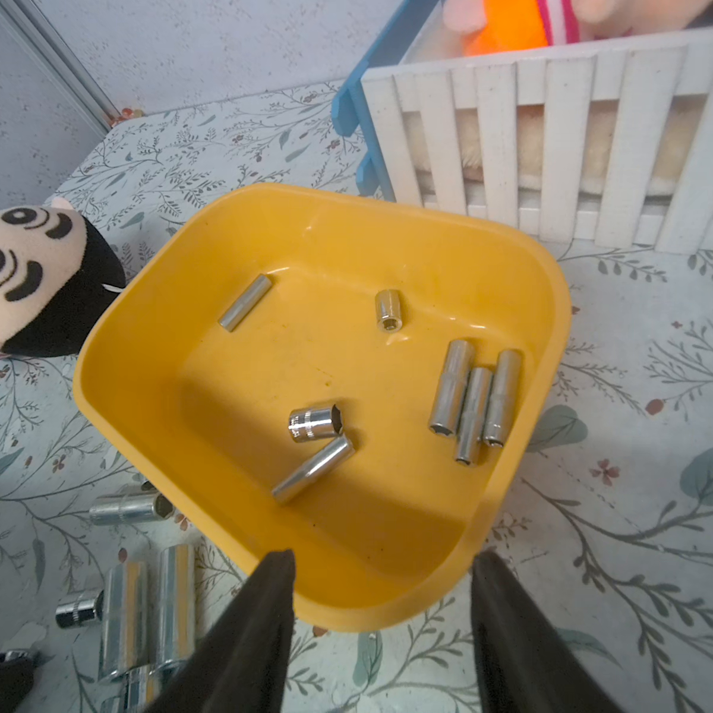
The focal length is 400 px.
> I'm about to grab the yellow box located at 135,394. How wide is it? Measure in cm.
I'd say 17.0 centimetres.
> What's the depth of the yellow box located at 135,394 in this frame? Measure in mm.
Roughly 247 millimetres.
